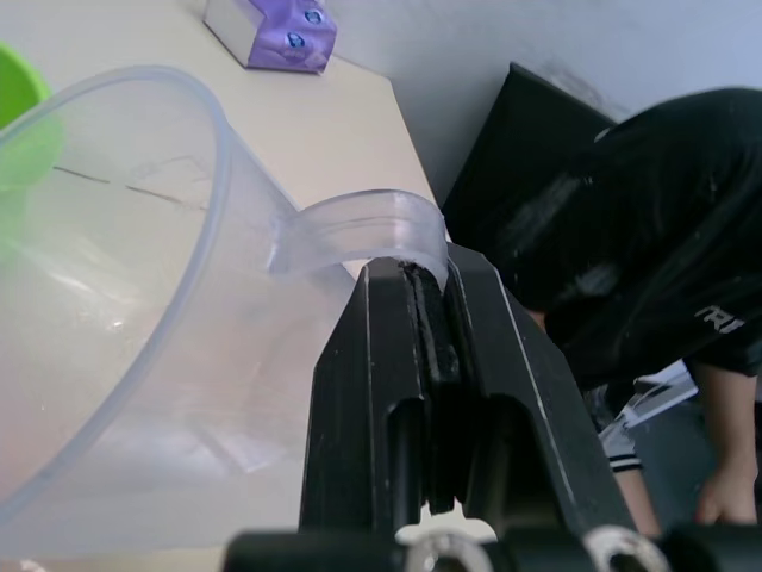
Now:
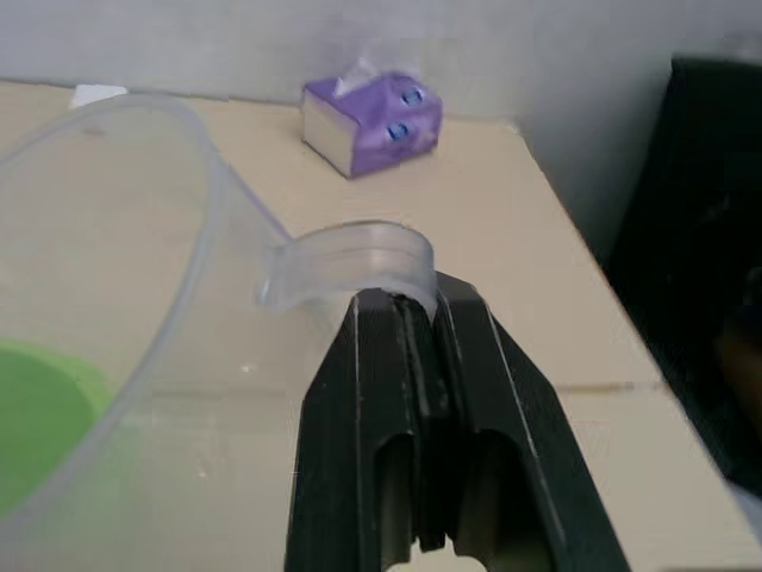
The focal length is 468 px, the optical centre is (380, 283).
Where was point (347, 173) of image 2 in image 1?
[244, 61]
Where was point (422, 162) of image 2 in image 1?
[311, 78]
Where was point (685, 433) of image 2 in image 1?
hidden
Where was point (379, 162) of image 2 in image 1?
[273, 62]
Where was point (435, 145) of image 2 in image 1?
[323, 69]
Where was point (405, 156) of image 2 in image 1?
[298, 66]
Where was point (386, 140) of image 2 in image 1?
[285, 43]
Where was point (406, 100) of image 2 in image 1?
[307, 17]
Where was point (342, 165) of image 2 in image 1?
[240, 52]
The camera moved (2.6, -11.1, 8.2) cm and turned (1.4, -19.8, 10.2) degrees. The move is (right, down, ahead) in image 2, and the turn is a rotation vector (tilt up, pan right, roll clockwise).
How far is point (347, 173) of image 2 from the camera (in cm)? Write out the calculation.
Same point in image 1: (244, 61)
Lens distortion: small
Without the rotation = (244, 61) rotated by (-1.4, 19.8, -10.2) degrees = (376, 97)
Shift in y = 97 - 173 = -76 px
Pixels from centre = 97 - 283 = -186 px
Depth = (focal length · move down - pixels from centre · move ahead) / shift = (468 · (-11.1) - (-186) · 8.2) / (-76) = (-5194.8 - (-1525.2)) / (-76) = -3669.6 / (-76) = 48.3 cm
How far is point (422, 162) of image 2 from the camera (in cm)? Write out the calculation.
Same point in image 1: (311, 78)
Lens distortion: small
Without the rotation = (311, 78) rotated by (-1.4, 19.8, -10.2) degrees = (439, 93)
Shift in y = 93 - 162 = -69 px
Pixels from centre = 93 - 283 = -190 px
Depth = (focal length · move down - pixels from centre · move ahead) / shift = (468 · (-11.1) - (-190) · 8.2) / (-69) = (-5194.8 - (-1558)) / (-69) = -3636.8 / (-69) = 52.7 cm
